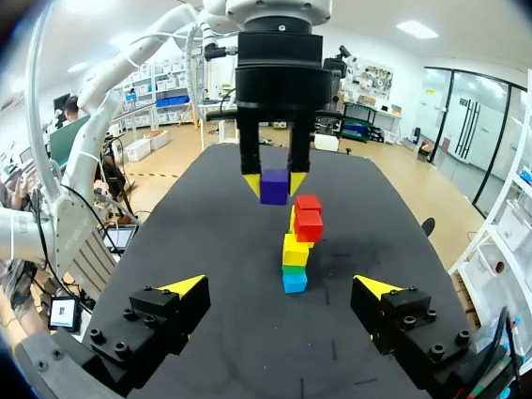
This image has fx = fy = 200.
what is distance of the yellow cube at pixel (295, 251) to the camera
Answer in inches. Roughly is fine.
10

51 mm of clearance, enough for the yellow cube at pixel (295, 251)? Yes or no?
Yes.

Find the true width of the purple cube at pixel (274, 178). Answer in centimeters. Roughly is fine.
3

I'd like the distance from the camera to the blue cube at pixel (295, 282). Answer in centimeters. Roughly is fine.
27

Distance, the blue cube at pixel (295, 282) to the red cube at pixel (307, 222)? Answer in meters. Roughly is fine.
0.09

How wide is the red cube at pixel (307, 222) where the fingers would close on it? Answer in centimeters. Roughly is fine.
3

